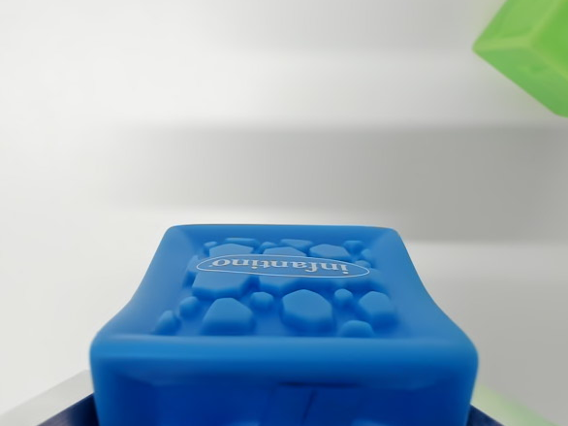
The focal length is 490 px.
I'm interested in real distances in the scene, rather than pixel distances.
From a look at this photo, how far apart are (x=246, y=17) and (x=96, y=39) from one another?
0.070m

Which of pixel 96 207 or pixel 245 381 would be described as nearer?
pixel 245 381

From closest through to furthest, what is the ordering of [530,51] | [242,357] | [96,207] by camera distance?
[242,357] < [530,51] < [96,207]

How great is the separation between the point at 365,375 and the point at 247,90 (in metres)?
0.183

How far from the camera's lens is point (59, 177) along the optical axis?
0.805ft

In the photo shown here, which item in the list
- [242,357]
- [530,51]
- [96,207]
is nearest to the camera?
[242,357]

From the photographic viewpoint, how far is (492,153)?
24.0cm

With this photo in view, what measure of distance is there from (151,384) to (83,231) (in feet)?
0.654

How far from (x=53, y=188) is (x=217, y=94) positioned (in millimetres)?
95

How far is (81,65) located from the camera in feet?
0.758

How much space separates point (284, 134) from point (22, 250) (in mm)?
148

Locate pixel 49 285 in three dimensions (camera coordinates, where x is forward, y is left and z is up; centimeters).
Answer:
(26.1, 12.3, -3.8)

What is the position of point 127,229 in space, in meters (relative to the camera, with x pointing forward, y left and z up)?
(0.252, 0.080, -0.008)

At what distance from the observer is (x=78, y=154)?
0.795 feet

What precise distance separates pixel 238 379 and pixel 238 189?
179mm

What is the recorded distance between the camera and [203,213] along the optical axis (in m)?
0.250

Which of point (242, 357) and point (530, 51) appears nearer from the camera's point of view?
point (242, 357)

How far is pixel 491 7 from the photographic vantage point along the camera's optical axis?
8.76 inches

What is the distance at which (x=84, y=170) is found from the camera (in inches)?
9.62

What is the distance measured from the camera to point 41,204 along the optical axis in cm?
24.9

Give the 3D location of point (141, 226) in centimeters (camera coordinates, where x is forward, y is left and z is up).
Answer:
(25.2, 7.3, -0.7)

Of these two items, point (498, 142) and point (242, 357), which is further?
point (498, 142)

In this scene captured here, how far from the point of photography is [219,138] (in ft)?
0.785
